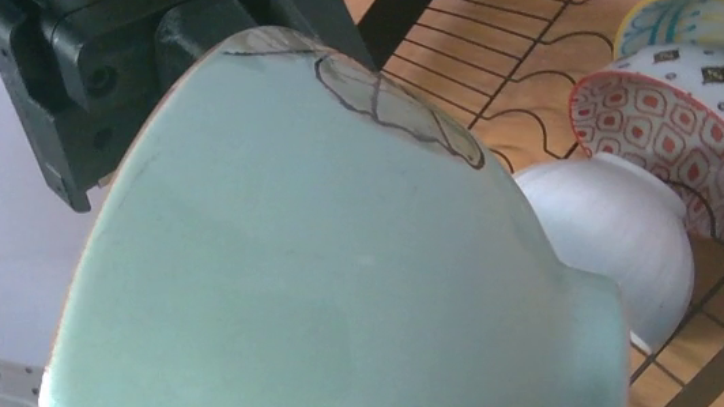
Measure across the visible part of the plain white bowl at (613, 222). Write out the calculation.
Real size ≈ 8.8 cm
Edges: (562, 162), (688, 306)
Size in pixels = √((688 - 562)² + (306 - 162)²) = 191 px
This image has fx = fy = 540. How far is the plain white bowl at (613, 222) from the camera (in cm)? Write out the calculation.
Depth = focal length · real size / size in pixels = 540 · 8.8 / 191 = 24.9 cm
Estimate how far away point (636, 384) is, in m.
0.305
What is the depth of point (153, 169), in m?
0.065
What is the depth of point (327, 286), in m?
0.067
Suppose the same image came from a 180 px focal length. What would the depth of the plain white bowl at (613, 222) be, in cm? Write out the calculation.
Depth = focal length · real size / size in pixels = 180 · 8.8 / 191 = 8.3 cm
